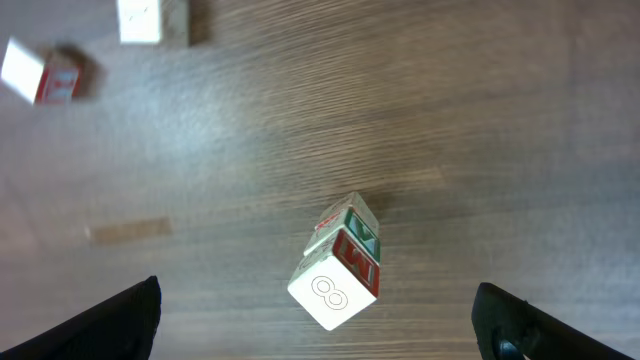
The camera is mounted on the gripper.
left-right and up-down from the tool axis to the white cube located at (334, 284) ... Right: 0.3 inches, down: 1.3 inches.
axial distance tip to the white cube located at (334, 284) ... 1.6 inches.
